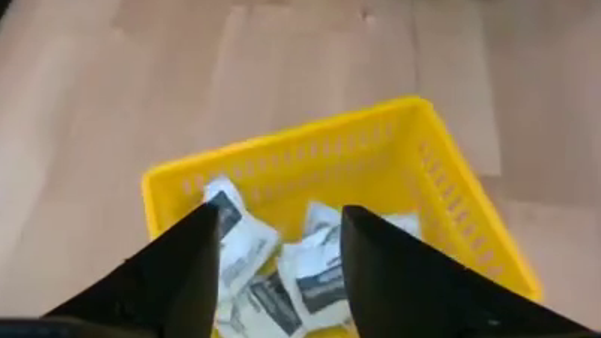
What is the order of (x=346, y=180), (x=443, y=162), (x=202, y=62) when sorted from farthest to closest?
(x=202, y=62)
(x=346, y=180)
(x=443, y=162)

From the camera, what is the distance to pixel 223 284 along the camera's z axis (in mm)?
256

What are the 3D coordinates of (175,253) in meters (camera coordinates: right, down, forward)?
(-0.021, 0.014, 0.079)

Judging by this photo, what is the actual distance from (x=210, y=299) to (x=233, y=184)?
17.7 centimetres

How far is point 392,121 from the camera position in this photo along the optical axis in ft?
0.861

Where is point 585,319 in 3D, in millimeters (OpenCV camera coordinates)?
(139, 74, 263)

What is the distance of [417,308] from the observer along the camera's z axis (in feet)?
0.237

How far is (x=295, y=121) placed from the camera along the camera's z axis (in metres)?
0.322

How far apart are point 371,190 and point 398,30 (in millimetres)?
137

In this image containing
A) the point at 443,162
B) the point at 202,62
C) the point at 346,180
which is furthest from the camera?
the point at 202,62

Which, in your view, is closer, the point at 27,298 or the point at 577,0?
the point at 27,298

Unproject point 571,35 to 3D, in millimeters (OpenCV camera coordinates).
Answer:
(185, -93, 356)

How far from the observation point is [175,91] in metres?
0.336

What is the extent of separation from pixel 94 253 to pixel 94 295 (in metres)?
0.235

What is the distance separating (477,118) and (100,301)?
0.977ft

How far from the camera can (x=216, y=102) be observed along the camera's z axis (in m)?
0.331

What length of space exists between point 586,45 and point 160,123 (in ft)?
0.966

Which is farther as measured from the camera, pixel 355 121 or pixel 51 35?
pixel 51 35

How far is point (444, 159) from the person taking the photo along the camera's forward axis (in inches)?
9.74

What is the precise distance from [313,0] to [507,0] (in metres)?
0.142

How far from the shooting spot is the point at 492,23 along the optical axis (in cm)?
36.3

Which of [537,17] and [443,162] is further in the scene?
[537,17]

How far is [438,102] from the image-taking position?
1.080ft
